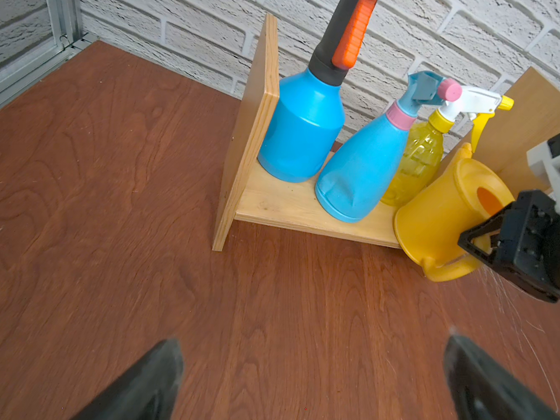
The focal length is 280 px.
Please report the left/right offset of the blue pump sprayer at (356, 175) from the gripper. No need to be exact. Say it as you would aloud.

right: five centimetres

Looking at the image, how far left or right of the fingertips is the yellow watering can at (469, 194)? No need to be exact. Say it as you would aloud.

right: seventeen centimetres

